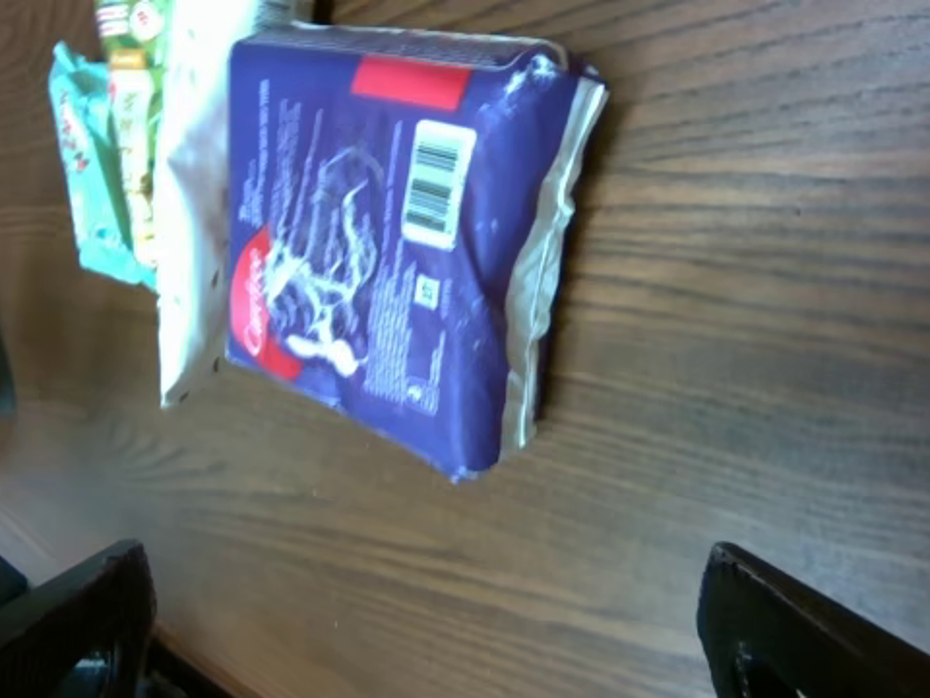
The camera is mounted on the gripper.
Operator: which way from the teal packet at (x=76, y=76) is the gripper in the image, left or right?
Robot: right
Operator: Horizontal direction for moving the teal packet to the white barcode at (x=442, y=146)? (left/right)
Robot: right
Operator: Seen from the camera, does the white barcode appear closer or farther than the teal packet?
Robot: closer
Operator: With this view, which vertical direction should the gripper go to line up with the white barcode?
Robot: up
